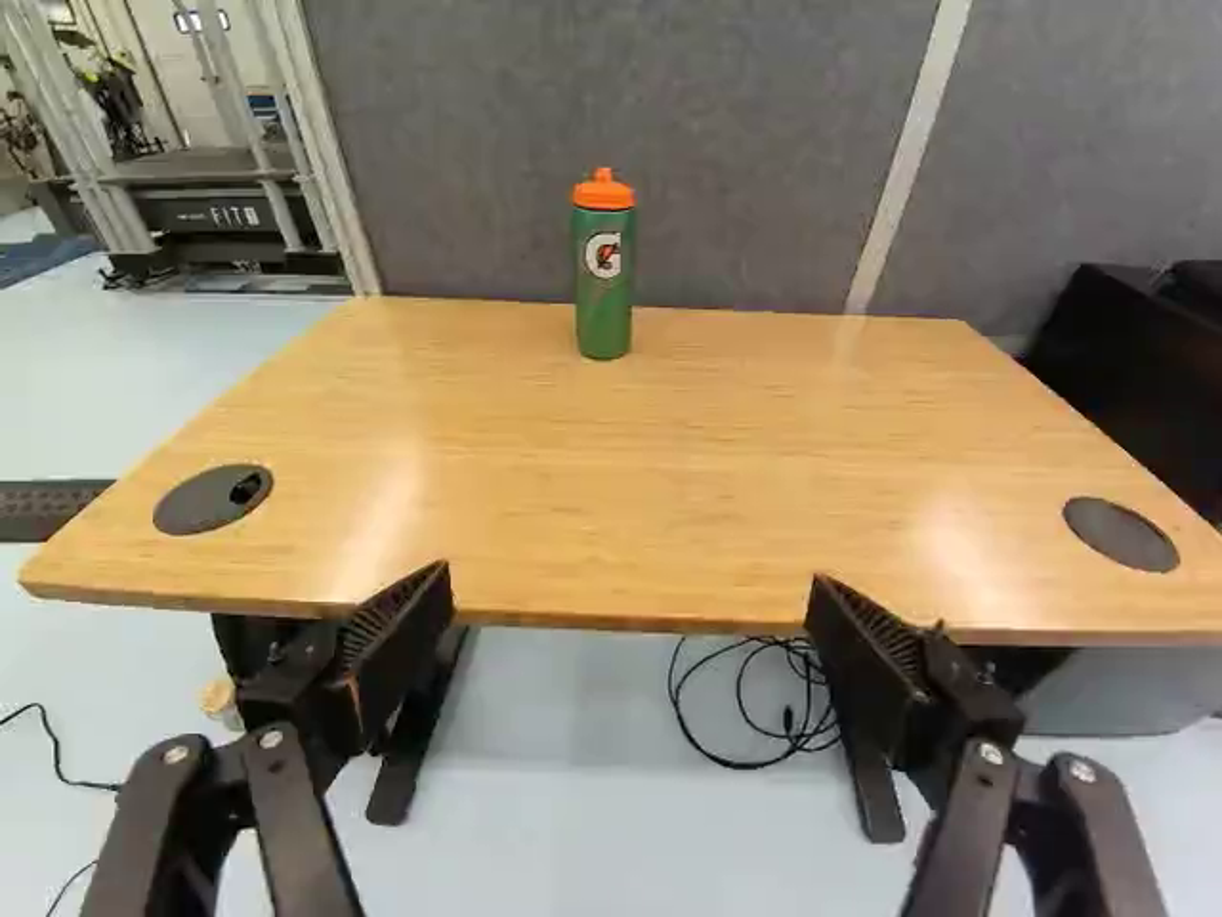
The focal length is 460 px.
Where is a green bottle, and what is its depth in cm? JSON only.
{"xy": [602, 285], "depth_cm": 56.0}
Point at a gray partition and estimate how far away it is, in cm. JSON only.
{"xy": [631, 113], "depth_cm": 63.4}
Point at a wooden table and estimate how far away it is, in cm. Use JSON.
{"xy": [575, 459], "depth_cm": 46.0}
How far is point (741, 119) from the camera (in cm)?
63.4
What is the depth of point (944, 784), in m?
0.10
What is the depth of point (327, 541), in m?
0.37
